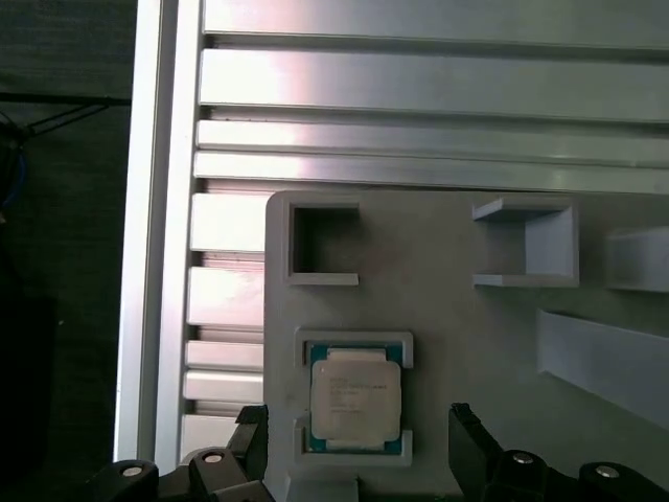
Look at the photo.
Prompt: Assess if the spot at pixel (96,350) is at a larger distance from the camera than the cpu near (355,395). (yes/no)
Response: Yes

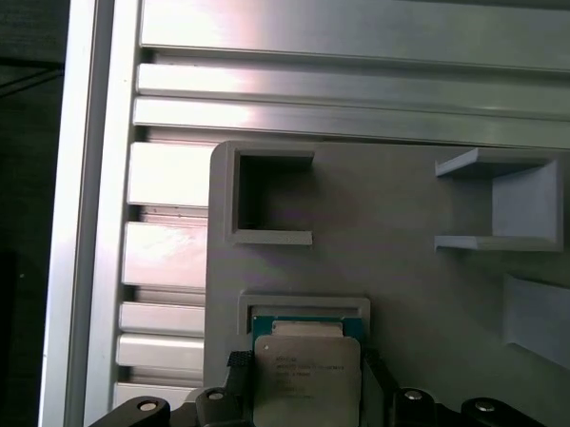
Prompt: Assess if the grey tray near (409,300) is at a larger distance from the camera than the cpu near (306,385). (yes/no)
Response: Yes

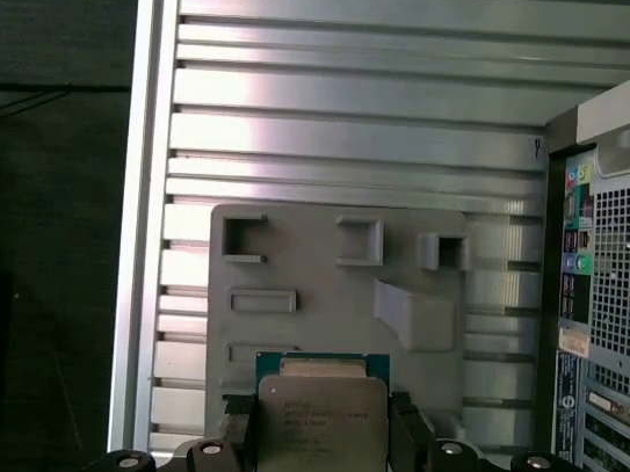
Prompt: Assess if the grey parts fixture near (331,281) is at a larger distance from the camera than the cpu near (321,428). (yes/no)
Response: Yes

